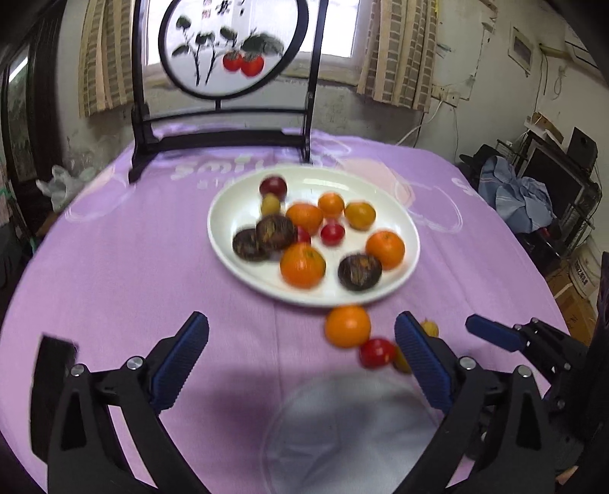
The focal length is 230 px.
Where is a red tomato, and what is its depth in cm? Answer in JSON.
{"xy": [377, 352], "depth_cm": 17.1}
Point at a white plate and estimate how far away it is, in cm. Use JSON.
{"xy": [235, 208], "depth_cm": 29.7}
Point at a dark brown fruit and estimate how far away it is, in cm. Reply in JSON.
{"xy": [360, 271], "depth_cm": 21.6}
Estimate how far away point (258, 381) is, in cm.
16.6
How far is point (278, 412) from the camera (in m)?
0.150
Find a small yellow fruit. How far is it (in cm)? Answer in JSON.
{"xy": [271, 206], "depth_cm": 28.8}
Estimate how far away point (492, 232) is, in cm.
34.8
